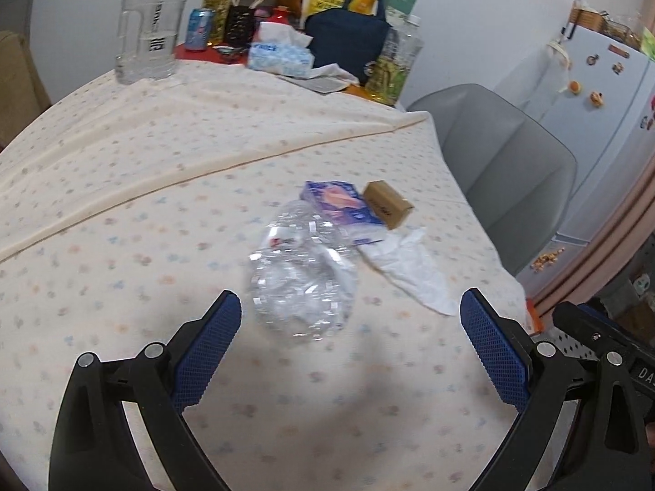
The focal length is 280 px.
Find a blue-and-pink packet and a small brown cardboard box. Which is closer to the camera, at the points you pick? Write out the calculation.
Blue-and-pink packet: pixel (340, 208), depth ≈ 23.9 cm
Small brown cardboard box: pixel (388, 204), depth ≈ 26.6 cm
Compare the depths: 23.9 < 26.6
Closer: blue-and-pink packet
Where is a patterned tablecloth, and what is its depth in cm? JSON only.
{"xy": [122, 242], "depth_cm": 15.9}
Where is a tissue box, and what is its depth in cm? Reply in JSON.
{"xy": [281, 56], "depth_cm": 50.1}
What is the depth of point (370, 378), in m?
0.161
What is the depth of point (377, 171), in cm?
36.1
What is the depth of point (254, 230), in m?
0.219
